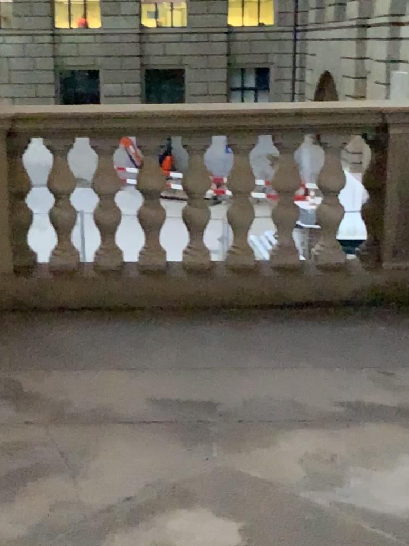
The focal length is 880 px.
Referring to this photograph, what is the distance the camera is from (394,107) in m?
4.24

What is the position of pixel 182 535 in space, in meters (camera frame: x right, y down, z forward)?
(-0.06, 0.71, 2.40)

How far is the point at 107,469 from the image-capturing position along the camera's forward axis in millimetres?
2763

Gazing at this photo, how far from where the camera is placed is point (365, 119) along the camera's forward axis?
14.0 ft

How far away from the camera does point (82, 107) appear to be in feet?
13.7

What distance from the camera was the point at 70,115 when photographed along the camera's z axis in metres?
4.17

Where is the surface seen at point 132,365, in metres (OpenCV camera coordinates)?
(-0.29, 0.38, 3.60)

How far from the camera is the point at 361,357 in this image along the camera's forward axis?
12.3ft

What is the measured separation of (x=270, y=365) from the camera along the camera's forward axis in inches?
143

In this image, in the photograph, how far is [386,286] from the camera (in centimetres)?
445

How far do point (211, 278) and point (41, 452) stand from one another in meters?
1.75

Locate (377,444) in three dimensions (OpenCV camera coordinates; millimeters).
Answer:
(574, 567, 2963)

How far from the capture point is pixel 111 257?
4.45m
